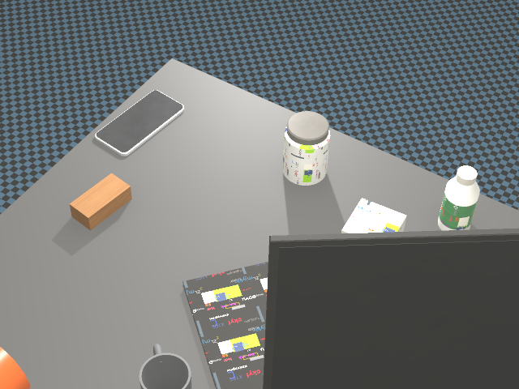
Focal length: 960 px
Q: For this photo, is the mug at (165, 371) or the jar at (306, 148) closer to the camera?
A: The mug
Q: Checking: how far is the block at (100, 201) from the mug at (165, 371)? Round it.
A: Around 0.3 meters
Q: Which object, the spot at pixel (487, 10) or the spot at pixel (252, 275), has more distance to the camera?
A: The spot at pixel (487, 10)
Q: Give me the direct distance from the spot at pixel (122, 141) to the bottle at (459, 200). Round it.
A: Around 0.6 meters
